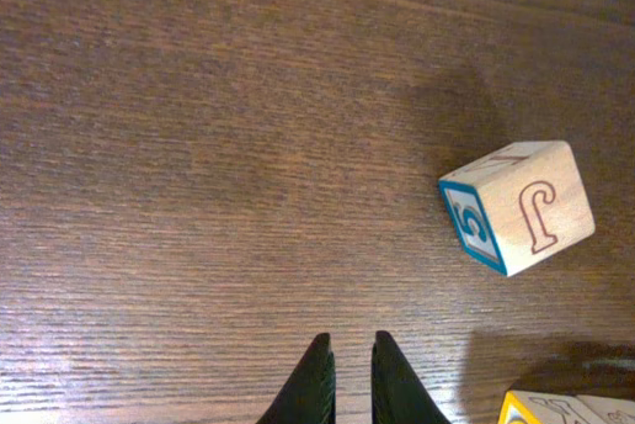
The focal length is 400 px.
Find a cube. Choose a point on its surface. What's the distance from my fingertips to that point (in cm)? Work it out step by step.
Where the fingertips would meet: at (353, 353), depth ≈ 9.5 cm
Cube: at (516, 199), depth ≈ 11.2 cm
Ahead = object depth - fingertip depth = 11.2 - 9.5 = 1.7 cm
Right of the fingertips ≈ 4.6 cm
Down from the fingertips ≈ -3.7 cm
Straight-line distance = √(ahead² + right² + down²) = √(1.7² + 4.6² + (-3.7)²) = 6.1 cm
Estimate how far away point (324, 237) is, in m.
0.136
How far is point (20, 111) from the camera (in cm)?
11.7
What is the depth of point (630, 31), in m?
0.143
